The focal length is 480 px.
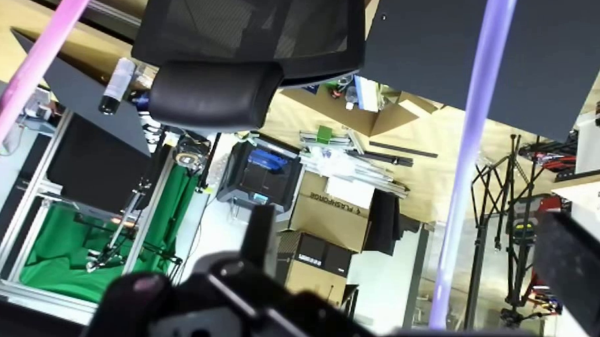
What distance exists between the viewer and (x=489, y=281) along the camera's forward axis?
4147 millimetres

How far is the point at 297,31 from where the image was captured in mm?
953

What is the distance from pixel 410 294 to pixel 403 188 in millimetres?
1258

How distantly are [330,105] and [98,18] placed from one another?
1527 mm

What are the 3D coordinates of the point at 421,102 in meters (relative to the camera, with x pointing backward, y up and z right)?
(-2.051, 0.282, 0.521)

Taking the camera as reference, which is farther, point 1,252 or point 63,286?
point 63,286

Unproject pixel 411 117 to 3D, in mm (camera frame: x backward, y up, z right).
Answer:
(-2224, 235, 516)

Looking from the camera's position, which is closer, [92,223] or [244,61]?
[244,61]

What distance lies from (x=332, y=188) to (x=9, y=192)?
2.577 meters

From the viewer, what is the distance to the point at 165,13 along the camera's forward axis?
3.459ft

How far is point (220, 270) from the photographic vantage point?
11.4cm

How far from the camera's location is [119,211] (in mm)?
2592

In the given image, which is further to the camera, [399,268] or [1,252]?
[399,268]

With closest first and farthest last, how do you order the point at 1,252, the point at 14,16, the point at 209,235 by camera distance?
1. the point at 14,16
2. the point at 1,252
3. the point at 209,235

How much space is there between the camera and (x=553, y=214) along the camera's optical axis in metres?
0.149

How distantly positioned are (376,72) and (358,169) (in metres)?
3.095

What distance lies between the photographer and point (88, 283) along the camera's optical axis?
379.5cm

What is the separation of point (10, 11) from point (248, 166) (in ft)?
9.347

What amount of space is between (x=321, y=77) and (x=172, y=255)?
3.064m

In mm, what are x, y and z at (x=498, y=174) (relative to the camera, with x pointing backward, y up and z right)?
(-3429, -43, 1426)

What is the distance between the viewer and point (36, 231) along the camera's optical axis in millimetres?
3080

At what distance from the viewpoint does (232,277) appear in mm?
112

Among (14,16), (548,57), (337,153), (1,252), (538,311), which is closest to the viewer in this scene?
(548,57)
